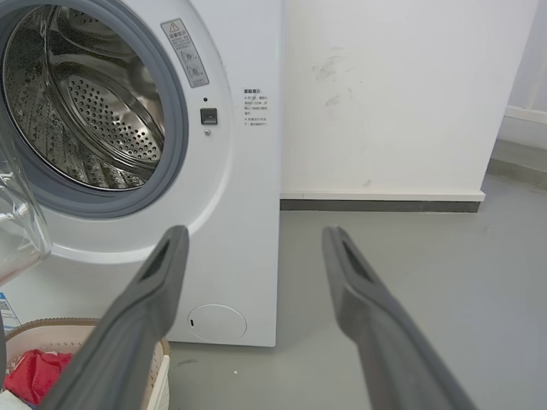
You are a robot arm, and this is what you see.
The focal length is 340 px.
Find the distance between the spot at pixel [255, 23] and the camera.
Roughly 38.9cm.
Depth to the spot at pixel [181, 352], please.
Roughly 67.7cm.
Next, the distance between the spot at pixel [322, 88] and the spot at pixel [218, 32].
Roughly 64.3cm.
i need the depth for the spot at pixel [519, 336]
Roughly 73.4cm.
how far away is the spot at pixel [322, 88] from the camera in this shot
Roughly 99.1cm.
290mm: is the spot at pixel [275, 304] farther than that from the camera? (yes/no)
Yes.
